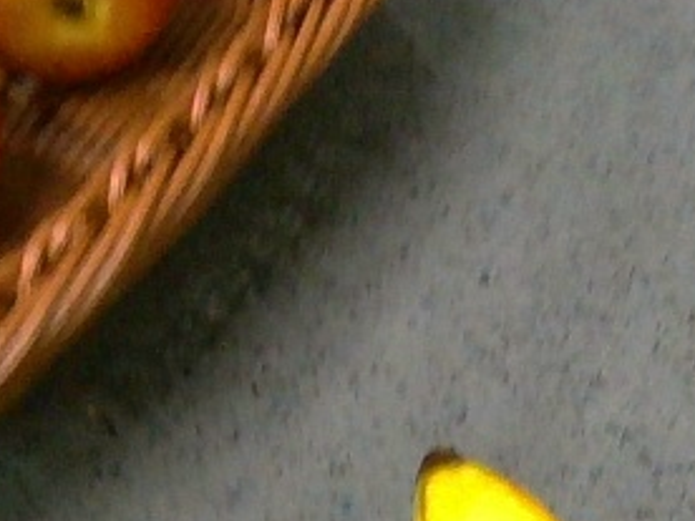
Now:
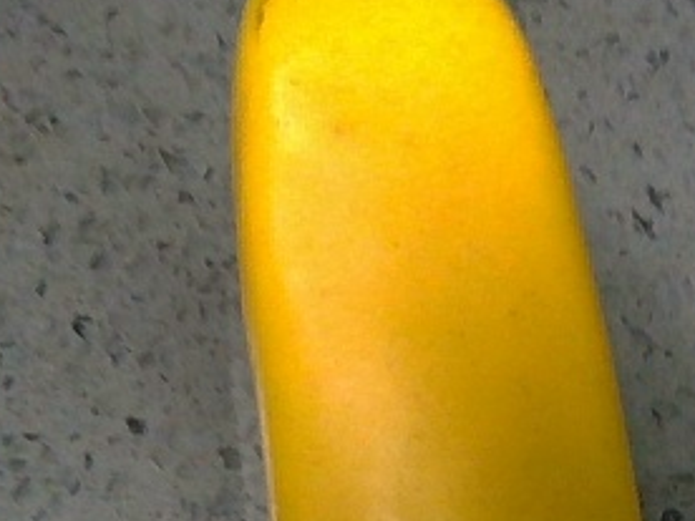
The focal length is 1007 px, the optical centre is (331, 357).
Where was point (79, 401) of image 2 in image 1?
out of view
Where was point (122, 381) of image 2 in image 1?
out of view
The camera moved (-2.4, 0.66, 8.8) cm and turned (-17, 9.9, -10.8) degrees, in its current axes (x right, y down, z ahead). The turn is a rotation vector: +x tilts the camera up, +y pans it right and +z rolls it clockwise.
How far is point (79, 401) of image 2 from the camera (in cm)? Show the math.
Match in image 1: out of view, so can't triangulate
Estimated depth ≈ 11.5 cm
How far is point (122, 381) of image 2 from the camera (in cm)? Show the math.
Match in image 1: out of view, so can't triangulate
Estimated depth ≈ 11.7 cm
